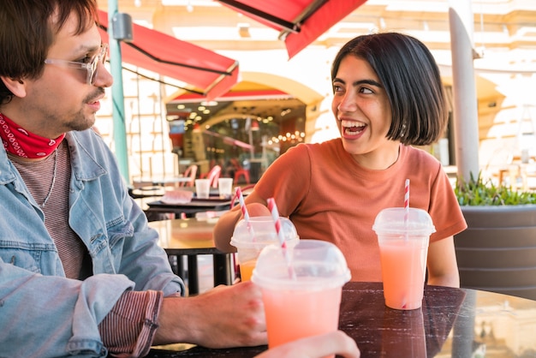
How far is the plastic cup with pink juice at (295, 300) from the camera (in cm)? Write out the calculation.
Edge pixels: (297, 241), (321, 334)
True size ≈ 14.1 cm
Size in pixels = √((321 - 297)² + (334 - 241)²) = 96 px
Focal length ≈ 530 px
Distance = focal length · true size / size in pixels = 530 · 14.1 / 96 = 77.8 cm
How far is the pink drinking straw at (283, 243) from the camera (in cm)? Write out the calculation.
Edge pixels: (270, 198), (294, 279)
True size ≈ 13.2 cm
Size in pixels = √((294 - 270)² + (279 - 198)²) = 84 px
Distance = focal length · true size / size in pixels = 530 · 13.2 / 84 = 83.3 cm
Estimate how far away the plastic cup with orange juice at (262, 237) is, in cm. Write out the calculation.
Edge pixels: (240, 273), (295, 227)
True size ≈ 15.4 cm
Size in pixels = √((295 - 240)² + (273 - 227)²) = 72 px
Distance = focal length · true size / size in pixels = 530 · 15.4 / 72 = 113.4 cm
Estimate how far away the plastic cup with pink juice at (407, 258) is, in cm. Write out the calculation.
Edge pixels: (404, 207), (404, 309)
True size ≈ 23.2 cm
Size in pixels = 309 - 207 = 102 px
Distance = focal length · true size / size in pixels = 530 · 23.2 / 102 = 120.5 cm
